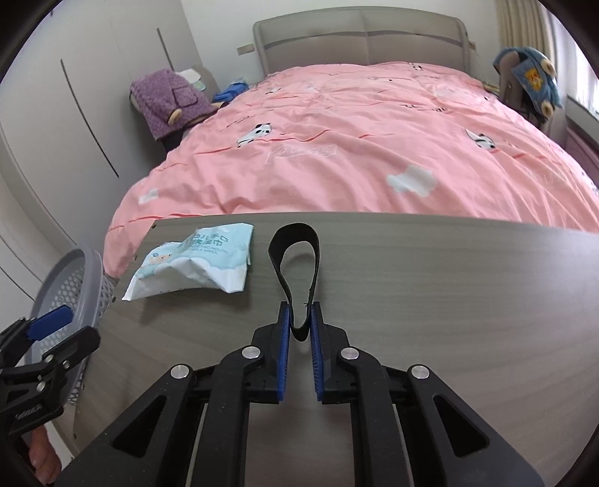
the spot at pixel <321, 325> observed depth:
10cm.
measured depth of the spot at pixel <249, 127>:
59cm.
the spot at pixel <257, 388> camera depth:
6cm.
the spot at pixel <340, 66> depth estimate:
124cm.
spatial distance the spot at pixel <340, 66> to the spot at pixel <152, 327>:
180cm.
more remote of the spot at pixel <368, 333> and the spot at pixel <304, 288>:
The spot at pixel <304, 288>.
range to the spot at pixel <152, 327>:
16cm.
